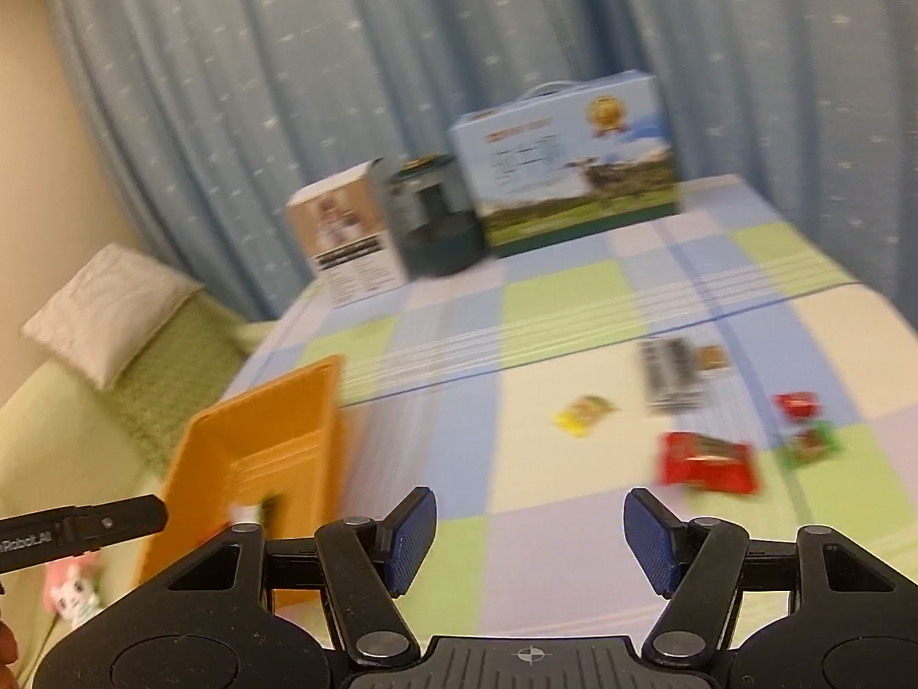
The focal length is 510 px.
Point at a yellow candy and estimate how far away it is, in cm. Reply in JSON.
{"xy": [584, 414], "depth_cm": 41.8}
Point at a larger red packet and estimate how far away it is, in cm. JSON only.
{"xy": [708, 461], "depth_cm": 31.2}
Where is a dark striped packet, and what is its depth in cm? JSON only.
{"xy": [670, 376], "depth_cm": 39.9}
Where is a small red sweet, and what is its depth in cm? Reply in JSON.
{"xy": [797, 405], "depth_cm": 33.7}
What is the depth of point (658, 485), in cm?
34.8
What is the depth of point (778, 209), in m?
0.794
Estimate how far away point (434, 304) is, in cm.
66.3
